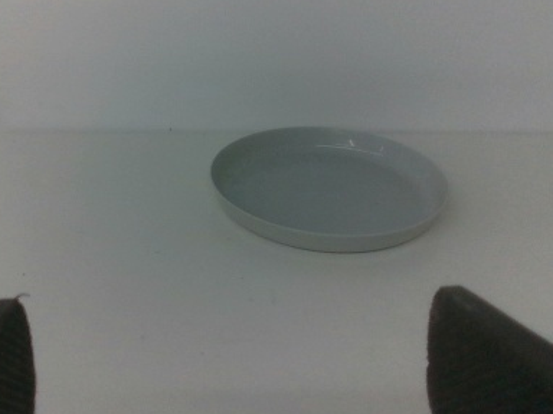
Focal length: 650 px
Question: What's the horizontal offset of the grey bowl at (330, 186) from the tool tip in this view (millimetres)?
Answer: 97 millimetres to the right

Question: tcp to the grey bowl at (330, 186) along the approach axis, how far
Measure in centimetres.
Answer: 39.9 centimetres

